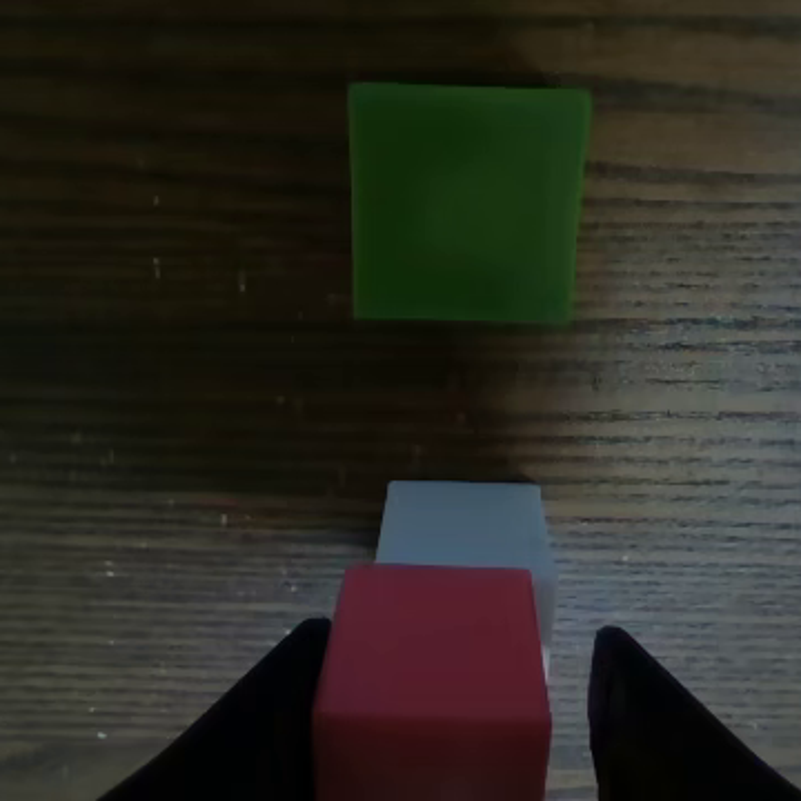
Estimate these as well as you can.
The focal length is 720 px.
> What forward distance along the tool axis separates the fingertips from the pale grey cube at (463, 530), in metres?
0.020
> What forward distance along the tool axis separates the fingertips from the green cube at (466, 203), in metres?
0.016
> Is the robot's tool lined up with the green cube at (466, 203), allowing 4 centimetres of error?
no
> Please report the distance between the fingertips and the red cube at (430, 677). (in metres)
0.017
